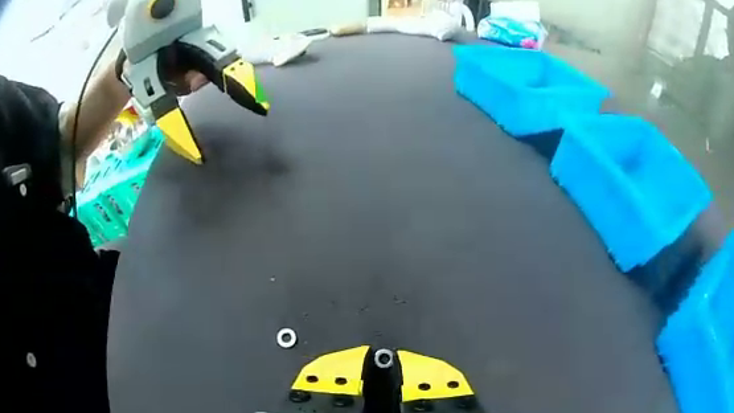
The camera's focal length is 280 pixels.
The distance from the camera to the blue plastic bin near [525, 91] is 19.2 cm.
